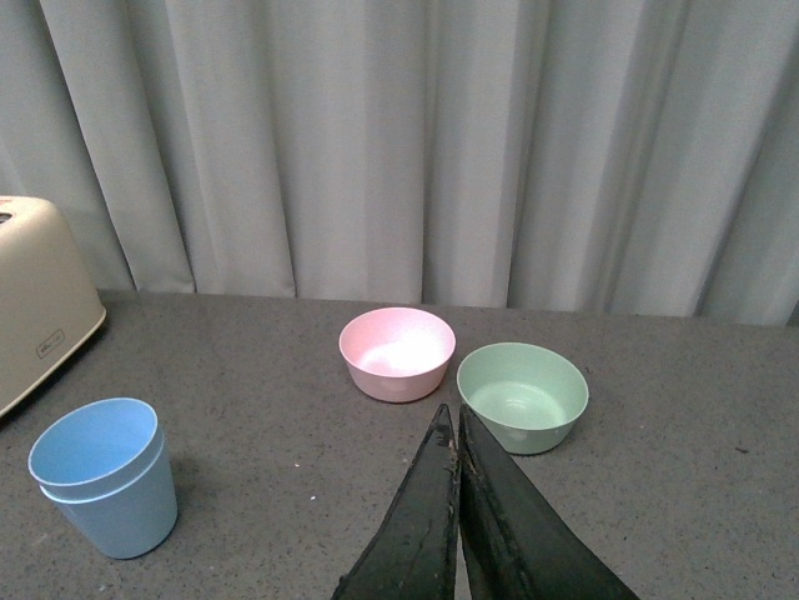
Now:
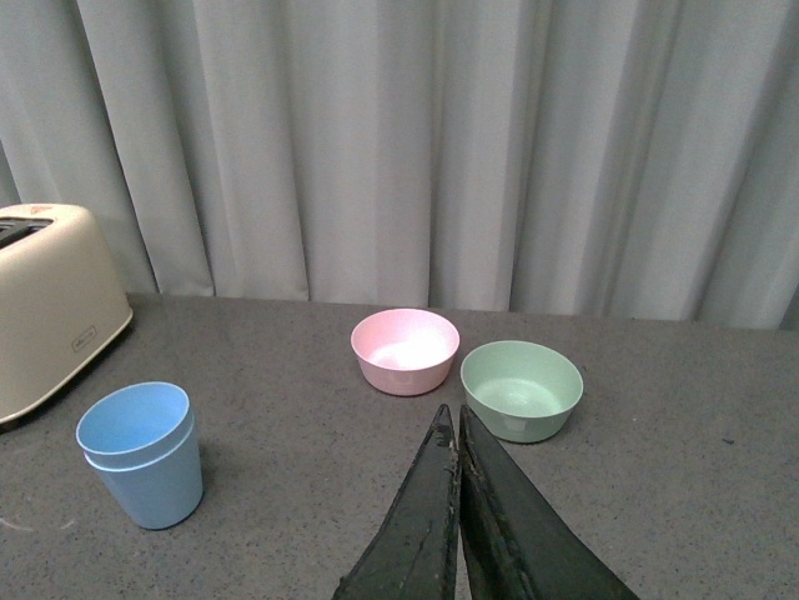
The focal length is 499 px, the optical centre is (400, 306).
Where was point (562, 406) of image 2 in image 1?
[566, 416]
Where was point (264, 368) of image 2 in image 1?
[246, 372]
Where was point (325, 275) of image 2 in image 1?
[312, 271]
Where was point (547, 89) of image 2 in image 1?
[548, 70]
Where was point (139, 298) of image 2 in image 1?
[113, 295]
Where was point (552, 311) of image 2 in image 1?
[552, 307]
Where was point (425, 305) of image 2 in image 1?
[418, 301]
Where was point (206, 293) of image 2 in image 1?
[186, 289]
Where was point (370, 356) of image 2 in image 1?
[359, 361]
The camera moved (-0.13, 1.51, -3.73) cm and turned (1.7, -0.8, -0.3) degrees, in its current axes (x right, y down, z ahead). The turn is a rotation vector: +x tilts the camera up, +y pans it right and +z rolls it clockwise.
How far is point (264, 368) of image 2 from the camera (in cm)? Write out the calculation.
In image 1: (246, 372)
Lens distortion: small
Corrected for the turn = (246, 372) rotated by (-1.7, 0.8, 0.3) degrees = (253, 386)
Disparity in y = 386 - 368 = 18 px
Pixels from centre = 386 - 306 = 80 px
Depth = (focal length * move down - pixels from centre * move ahead) / disparity = (499 * 1.51 - 80 * (-3.73)) / 18 = (753.49 - (-298.4)) / 18 = 1051.89 / 18 = 58.4 cm
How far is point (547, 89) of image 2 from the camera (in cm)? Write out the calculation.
In image 1: (548, 70)
Lens distortion: small
Corrected for the turn = (548, 70) rotated by (-1.7, 0.8, 0.3) degrees = (555, 88)
Disparity in x = 555 - 547 = 8 px, too small to triangulate
Depth by eye ~ 58.2 cm
